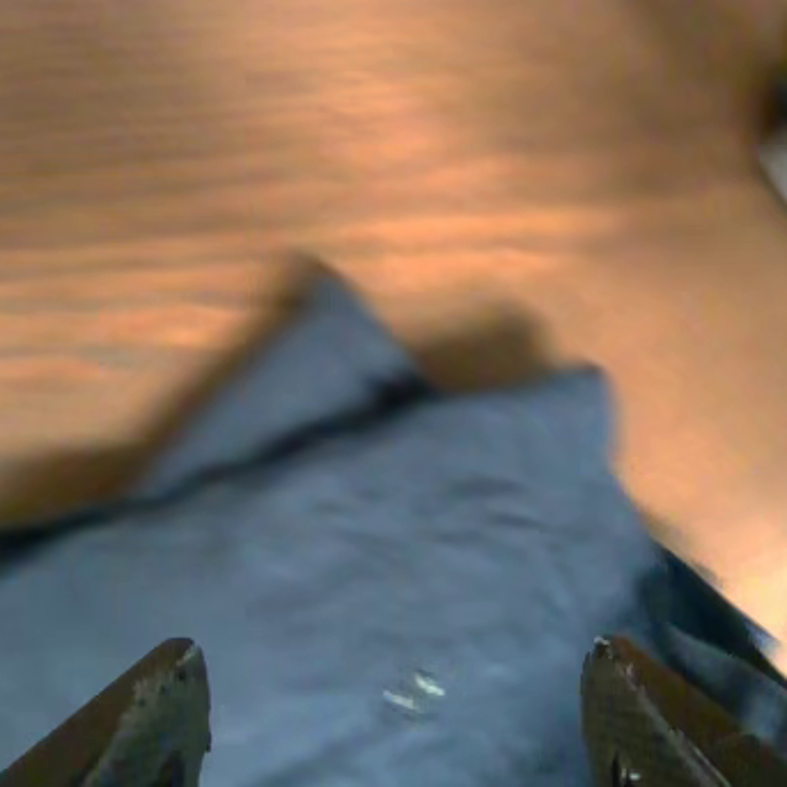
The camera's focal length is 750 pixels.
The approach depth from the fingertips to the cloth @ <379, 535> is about 14.6 centimetres.
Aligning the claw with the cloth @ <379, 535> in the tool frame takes 0.6 centimetres left and 8.2 centimetres down.
